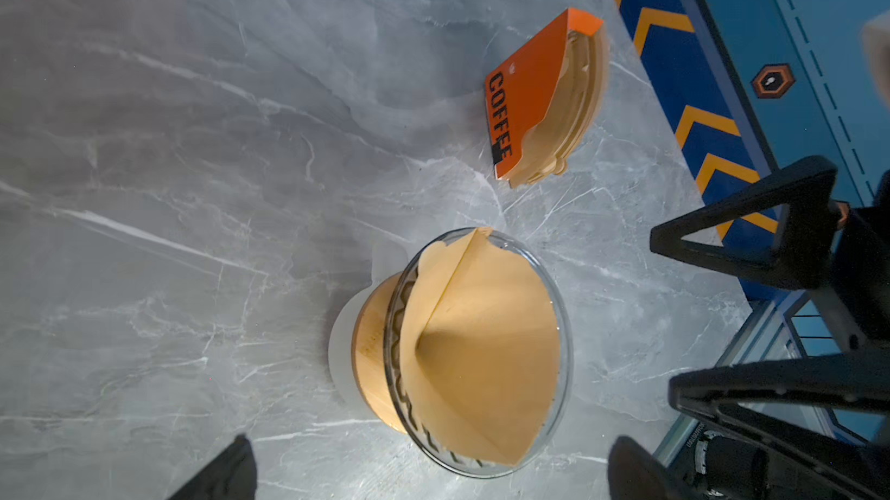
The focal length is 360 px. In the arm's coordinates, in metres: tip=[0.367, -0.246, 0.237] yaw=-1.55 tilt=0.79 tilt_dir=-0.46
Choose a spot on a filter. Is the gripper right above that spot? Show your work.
Filter: pixel (484, 348)
Going straight down, the gripper lands at: (311, 379)
Offset right in the picture: about 0.083 m
Offset up in the picture: about 0.023 m
Picture right, in the arm's axes = (cos(yaw), sin(yaw)) = (cos(-1.55), sin(-1.55)) = (0.021, -1.000)
Picture up, in the arm's axes = (-sin(yaw), cos(yaw)) = (1.000, 0.021)
Move = offset right * picture right + offset up * picture up = 0.083 * (0.021, -1.000) + 0.023 * (1.000, 0.021) = (0.025, -0.083) m
Goal = tip + move = (0.367, -0.246) + (0.025, -0.083) = (0.392, -0.329) m
Length of the move = sqrt(0.025^2 + (-0.083)^2) = 0.087 m
Lined up (within 0.02 m)? 0.087 >= 0.02, so no
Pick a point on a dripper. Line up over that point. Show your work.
Dripper: pixel (405, 422)
Going straight down, the gripper lands at: (311, 379)
Offset right in the picture: about 0.016 m
Offset up in the picture: about -0.002 m
Picture right, in the arm's axes = (cos(yaw), sin(yaw)) = (cos(-1.55), sin(-1.55)) = (0.021, -1.000)
Picture up, in the arm's axes = (-sin(yaw), cos(yaw)) = (1.000, 0.021)
Move = offset right * picture right + offset up * picture up = 0.016 * (0.021, -1.000) + (-0.002) * (1.000, 0.021) = (-0.002, -0.016) m
Goal = tip + move = (0.367, -0.246) + (-0.002, -0.016) = (0.365, -0.262) m
Length of the move = sqrt((-0.002)^2 + (-0.016)^2) = 0.016 m
Lined up already (within 0.02 m)? 0.016 < 0.02, so yes
